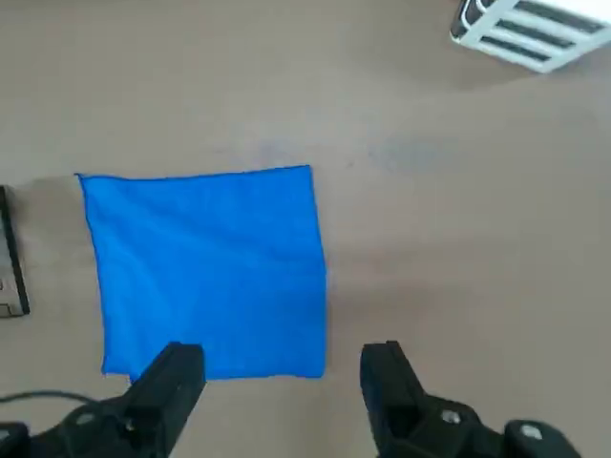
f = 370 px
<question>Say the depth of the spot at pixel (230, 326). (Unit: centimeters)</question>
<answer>61.9 cm.</answer>
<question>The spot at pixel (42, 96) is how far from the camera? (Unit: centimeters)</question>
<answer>Roughly 59.7 cm.</answer>
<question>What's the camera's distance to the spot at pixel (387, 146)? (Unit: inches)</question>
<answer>Close to 22.7 in.</answer>
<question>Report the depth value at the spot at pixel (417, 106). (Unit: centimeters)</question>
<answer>Depth: 56.6 cm.</answer>
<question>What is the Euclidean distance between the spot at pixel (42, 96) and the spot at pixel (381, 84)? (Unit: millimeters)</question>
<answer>Close to 547 mm.</answer>
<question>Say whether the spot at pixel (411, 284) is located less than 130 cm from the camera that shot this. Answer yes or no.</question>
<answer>yes</answer>
